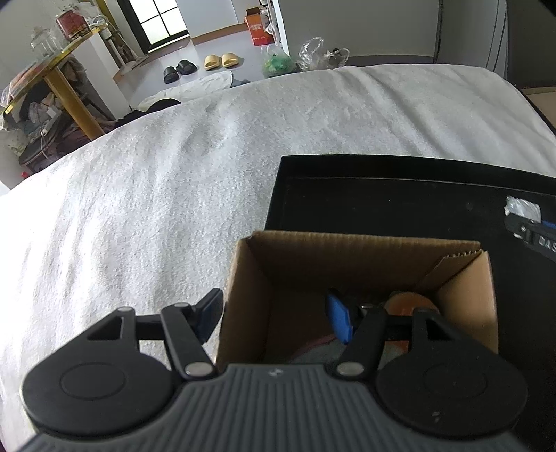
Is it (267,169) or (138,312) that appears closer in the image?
(138,312)

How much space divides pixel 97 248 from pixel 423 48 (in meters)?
1.750

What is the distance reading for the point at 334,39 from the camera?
1042 mm

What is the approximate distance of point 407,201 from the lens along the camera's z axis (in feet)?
0.811

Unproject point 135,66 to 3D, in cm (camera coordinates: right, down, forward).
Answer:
(-149.2, -177.6, 207.0)

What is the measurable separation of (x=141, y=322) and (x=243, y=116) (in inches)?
14.64

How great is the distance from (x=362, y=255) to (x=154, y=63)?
2.721 m

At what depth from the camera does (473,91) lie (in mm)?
315

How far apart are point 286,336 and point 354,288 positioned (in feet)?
0.221

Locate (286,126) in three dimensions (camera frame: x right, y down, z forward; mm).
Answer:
(19, -153, 355)

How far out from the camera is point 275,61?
3.619 feet

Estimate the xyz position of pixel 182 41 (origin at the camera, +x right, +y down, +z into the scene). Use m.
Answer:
(-0.980, -2.036, 2.086)

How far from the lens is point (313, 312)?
0.671 ft

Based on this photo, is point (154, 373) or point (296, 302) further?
point (296, 302)

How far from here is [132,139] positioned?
43.5 cm

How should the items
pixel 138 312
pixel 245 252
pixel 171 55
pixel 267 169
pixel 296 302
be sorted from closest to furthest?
pixel 245 252
pixel 296 302
pixel 138 312
pixel 267 169
pixel 171 55

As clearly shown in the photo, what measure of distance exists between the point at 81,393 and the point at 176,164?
370 millimetres

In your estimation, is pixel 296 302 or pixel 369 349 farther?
pixel 296 302

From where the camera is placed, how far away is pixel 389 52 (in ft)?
3.595

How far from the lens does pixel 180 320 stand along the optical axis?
0.086 metres

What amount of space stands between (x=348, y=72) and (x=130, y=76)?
256.0 centimetres

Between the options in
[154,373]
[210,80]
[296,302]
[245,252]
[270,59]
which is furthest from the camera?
[210,80]

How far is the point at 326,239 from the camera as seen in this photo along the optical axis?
13.4 cm
